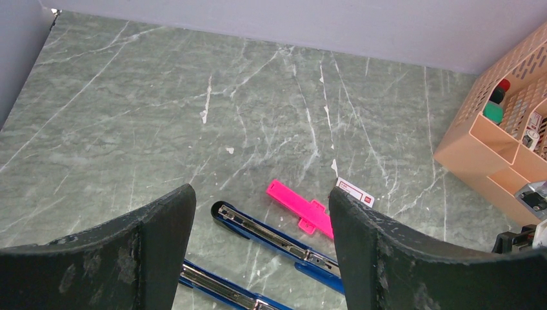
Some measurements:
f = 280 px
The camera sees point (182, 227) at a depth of 13cm.
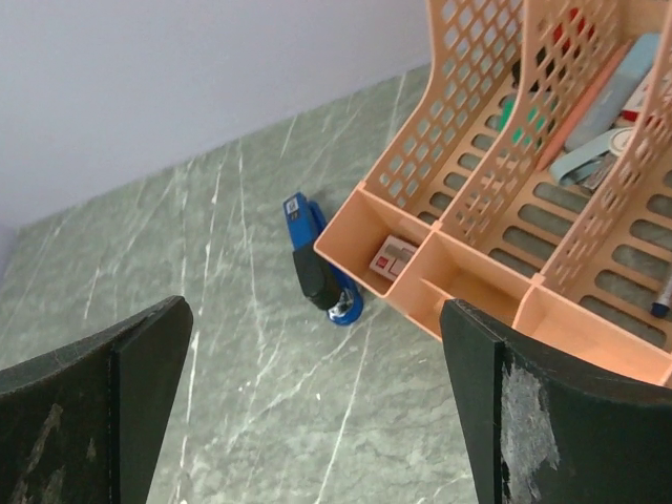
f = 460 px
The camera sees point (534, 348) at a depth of 10cm.
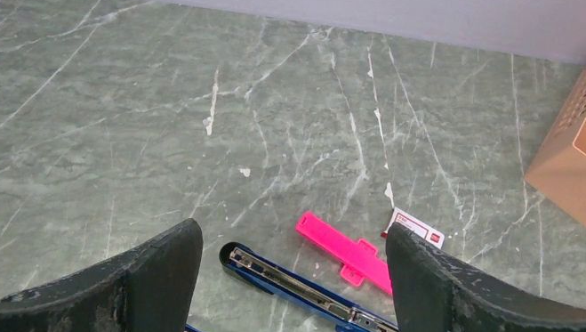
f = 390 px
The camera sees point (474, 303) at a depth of 7cm.
